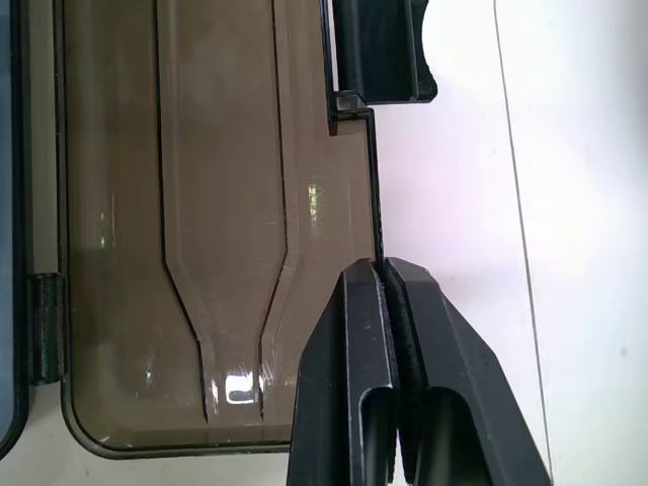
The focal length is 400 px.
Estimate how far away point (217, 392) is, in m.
0.130
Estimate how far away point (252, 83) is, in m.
0.131
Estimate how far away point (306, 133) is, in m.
0.127
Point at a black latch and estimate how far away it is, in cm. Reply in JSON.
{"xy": [46, 333], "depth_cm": 12.2}
